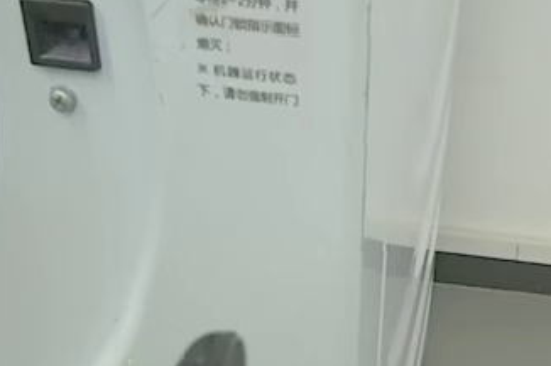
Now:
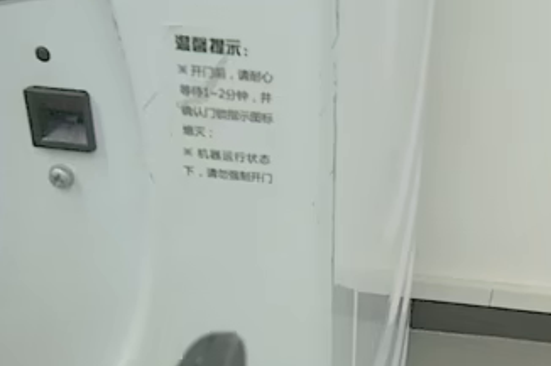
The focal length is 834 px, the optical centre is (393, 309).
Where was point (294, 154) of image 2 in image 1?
[323, 71]
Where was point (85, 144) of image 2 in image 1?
[88, 62]
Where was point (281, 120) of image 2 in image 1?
[308, 32]
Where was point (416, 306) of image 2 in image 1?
[441, 259]
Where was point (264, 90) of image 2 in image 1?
out of view
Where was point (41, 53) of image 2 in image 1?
out of view
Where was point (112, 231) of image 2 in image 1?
[119, 162]
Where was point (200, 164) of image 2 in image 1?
[216, 83]
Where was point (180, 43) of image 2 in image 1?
out of view
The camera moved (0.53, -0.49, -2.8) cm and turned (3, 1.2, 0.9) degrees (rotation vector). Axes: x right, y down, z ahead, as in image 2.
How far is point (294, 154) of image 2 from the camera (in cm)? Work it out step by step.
Same point in image 1: (323, 71)
Lens distortion: small
Without the rotation = (323, 71) rotated by (-3, -1.2, -0.9) degrees = (303, 118)
Disparity in y = 118 − 154 = -36 px
Pixels from centre = 118 − 309 = -191 px
Depth = (focal length × move down − pixels from centre × move ahead) ÷ disparity = (834 × (-0.49) − (-191) × (-2.8)) ÷ (-36) = (-408.66 − 534.8) ÷ (-36) = -943.46 ÷ (-36) = 26.2 cm
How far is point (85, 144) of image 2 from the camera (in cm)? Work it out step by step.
Same point in image 1: (88, 62)
Lens distortion: small
Without the rotation = (88, 62) rotated by (-3, -1.2, -0.9) degrees = (69, 112)
Disparity in y = 112 − 144 = -32 px
Pixels from centre = 112 − 309 = -197 px
Depth = (focal length × move down − pixels from centre × move ahead) ÷ disparity = (834 × (-0.49) − (-197) × (-2.8)) ÷ (-32) = (-408.66 − 551.6) ÷ (-32) = -960.26 ÷ (-32) = 30.0 cm
